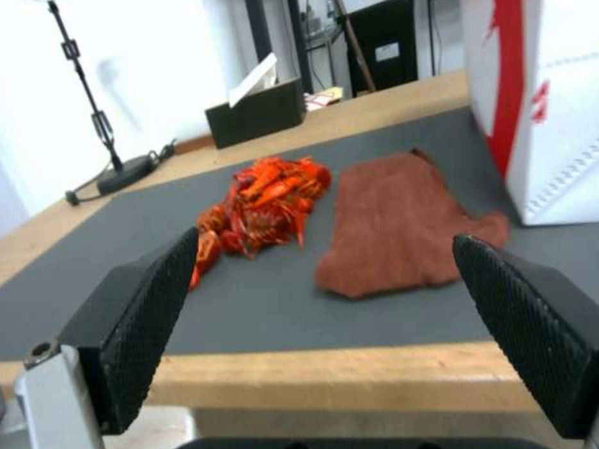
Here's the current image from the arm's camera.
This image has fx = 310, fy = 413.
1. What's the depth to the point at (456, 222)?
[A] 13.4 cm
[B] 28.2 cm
B
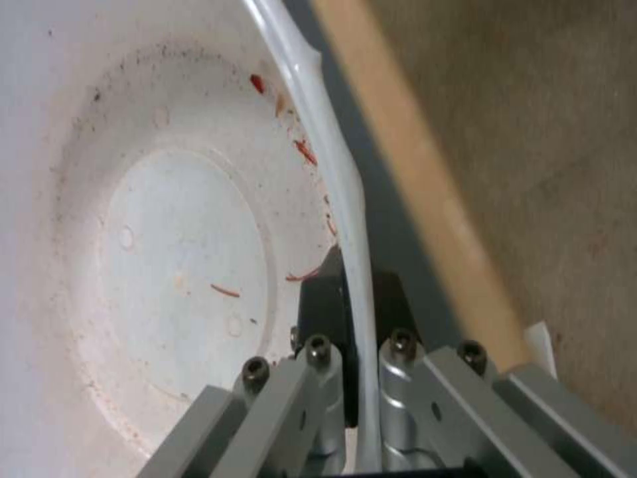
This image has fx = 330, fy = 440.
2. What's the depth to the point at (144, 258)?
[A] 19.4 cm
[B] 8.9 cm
A
